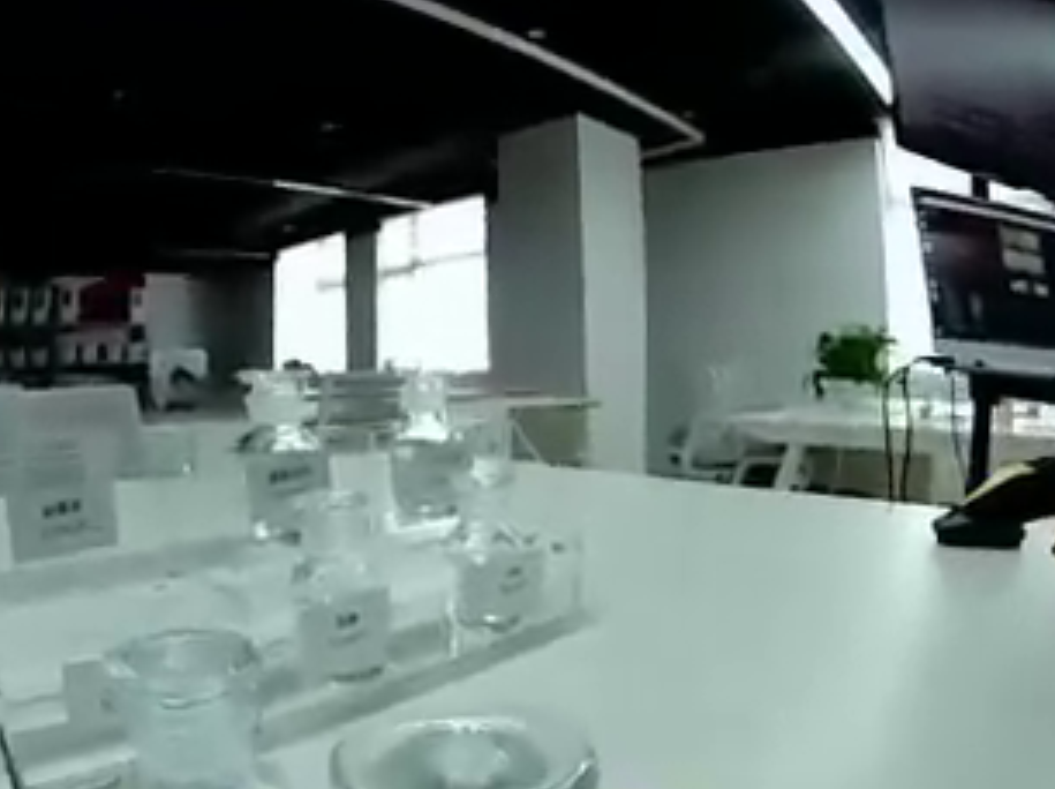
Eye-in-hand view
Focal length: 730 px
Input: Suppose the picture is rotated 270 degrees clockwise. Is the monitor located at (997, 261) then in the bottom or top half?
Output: Top
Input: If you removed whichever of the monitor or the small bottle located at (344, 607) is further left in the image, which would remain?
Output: The monitor
